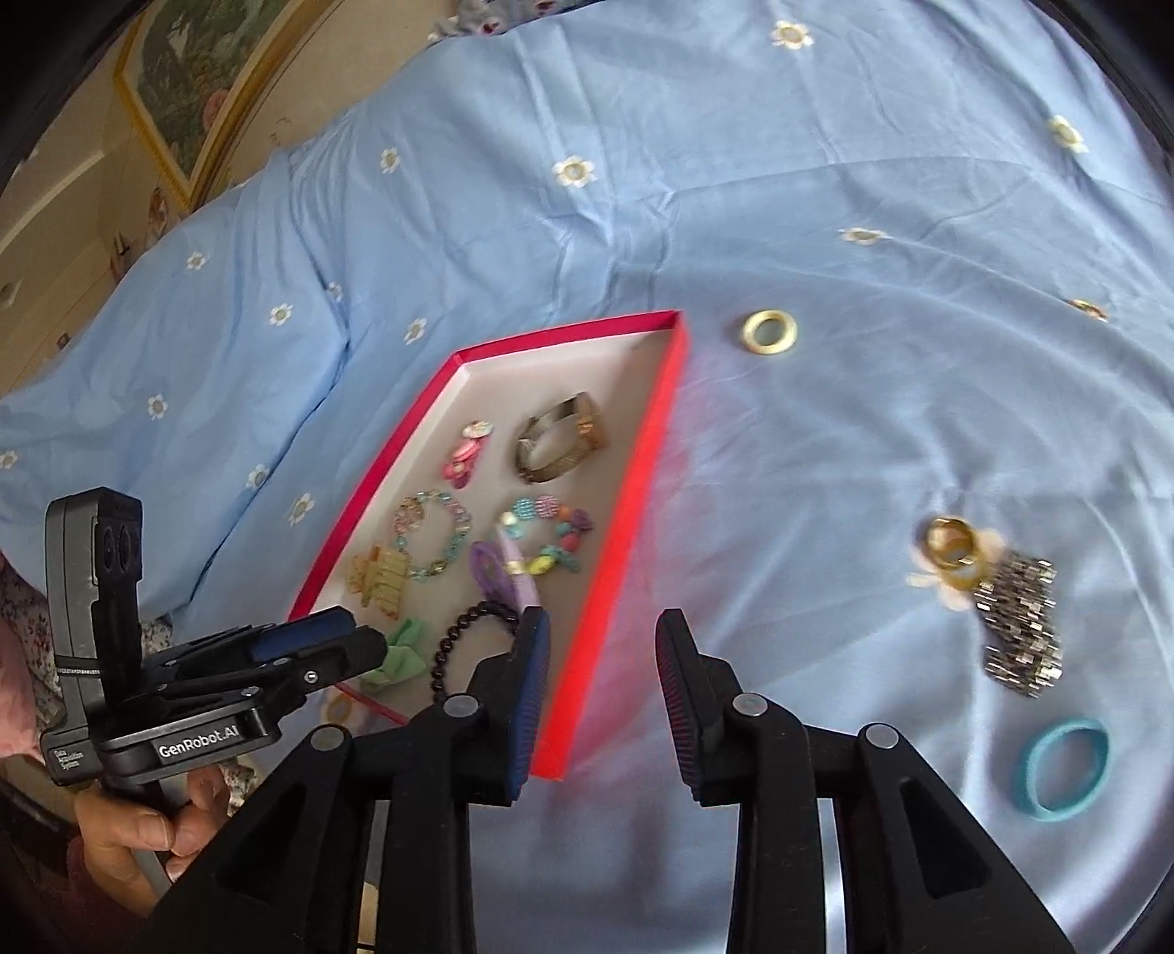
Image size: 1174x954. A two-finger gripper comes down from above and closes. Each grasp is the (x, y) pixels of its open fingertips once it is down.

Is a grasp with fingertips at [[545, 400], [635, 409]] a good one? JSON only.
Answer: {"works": false, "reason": "slips"}

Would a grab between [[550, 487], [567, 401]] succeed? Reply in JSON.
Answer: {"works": true}

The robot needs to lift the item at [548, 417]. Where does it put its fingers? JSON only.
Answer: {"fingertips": [[503, 480], [614, 401]]}

